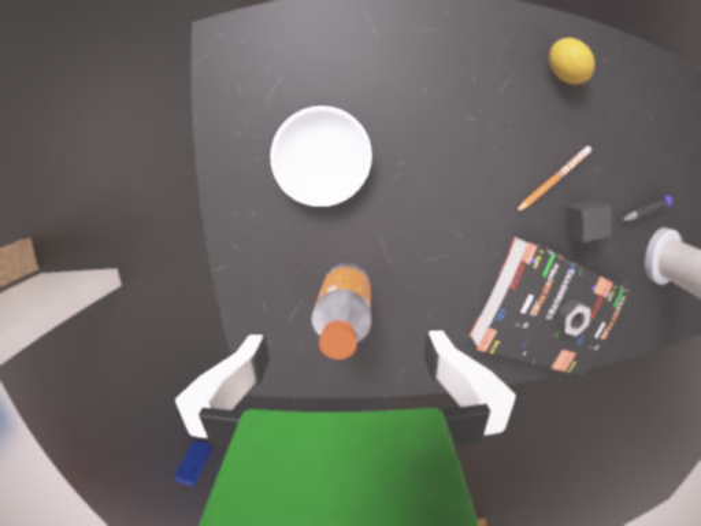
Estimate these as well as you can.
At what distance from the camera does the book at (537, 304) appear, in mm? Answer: about 338 mm
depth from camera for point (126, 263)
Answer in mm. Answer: about 1277 mm
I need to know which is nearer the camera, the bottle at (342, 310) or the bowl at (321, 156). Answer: the bottle
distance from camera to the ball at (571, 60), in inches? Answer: about 9.3 in
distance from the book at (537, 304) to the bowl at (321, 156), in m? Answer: about 0.308 m
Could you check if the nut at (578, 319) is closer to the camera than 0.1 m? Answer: no
